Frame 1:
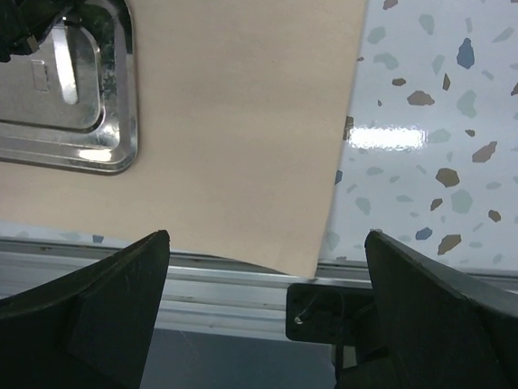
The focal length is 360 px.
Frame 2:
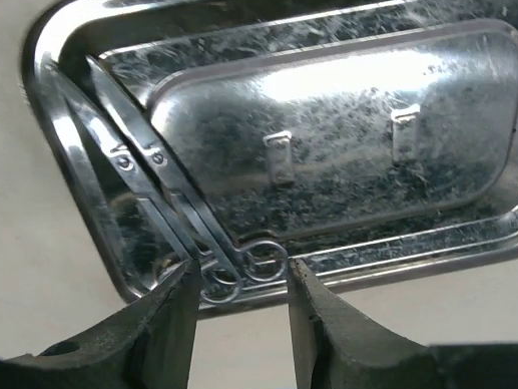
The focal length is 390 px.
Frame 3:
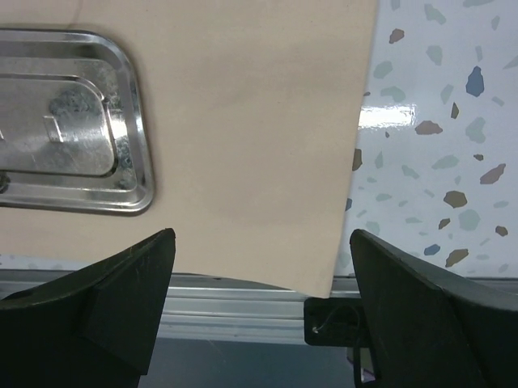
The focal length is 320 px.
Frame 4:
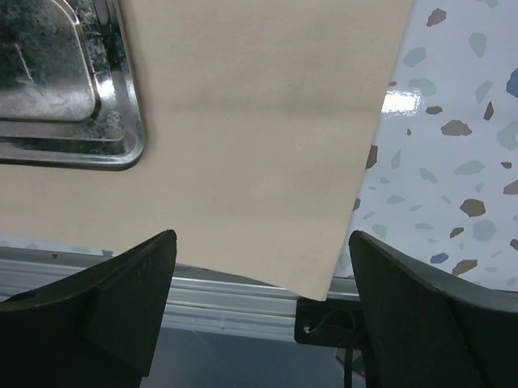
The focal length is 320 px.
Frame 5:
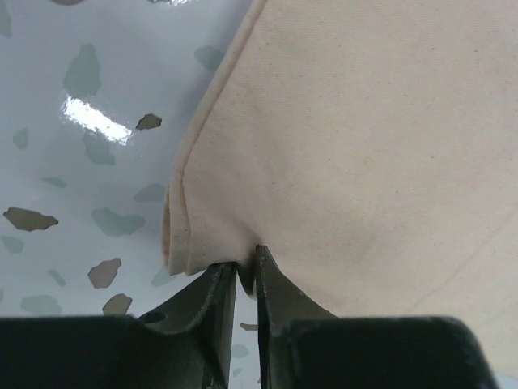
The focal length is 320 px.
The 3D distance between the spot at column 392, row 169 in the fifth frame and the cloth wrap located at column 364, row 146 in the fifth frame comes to 2.1 centimetres.
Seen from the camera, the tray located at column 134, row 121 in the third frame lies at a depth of 27.2 centimetres.
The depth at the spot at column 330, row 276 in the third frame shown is 31.7 centimetres.
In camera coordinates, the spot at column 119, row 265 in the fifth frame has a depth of 15.1 centimetres.
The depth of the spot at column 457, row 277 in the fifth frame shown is 19.3 centimetres.
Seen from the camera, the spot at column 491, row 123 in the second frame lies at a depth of 18.3 centimetres.
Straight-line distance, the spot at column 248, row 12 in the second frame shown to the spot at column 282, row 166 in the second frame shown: 6.8 centimetres.
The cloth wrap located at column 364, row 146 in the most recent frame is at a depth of 14.4 centimetres.
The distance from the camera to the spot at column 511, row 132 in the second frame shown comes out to 18.6 centimetres.
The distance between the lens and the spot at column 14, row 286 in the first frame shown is 42.3 centimetres.
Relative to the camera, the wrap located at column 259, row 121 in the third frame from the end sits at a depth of 26.4 centimetres.
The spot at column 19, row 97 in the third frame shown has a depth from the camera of 27.5 centimetres.
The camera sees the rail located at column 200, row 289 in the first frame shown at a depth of 38.8 centimetres.
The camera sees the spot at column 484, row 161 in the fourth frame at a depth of 23.5 centimetres.
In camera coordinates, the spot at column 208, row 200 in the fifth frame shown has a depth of 14.1 centimetres.
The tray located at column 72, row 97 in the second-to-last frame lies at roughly 24.2 centimetres from the camera.
